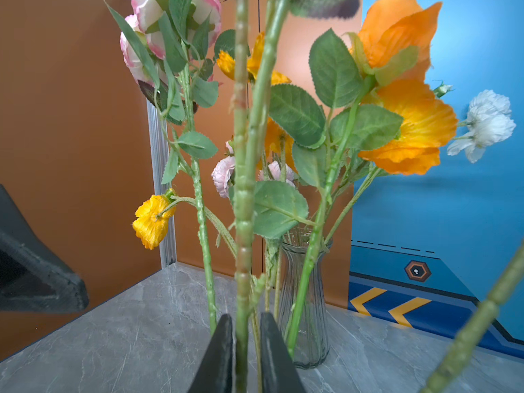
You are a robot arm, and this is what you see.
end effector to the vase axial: 19 centimeters
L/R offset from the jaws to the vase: right by 12 centimeters
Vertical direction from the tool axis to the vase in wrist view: down
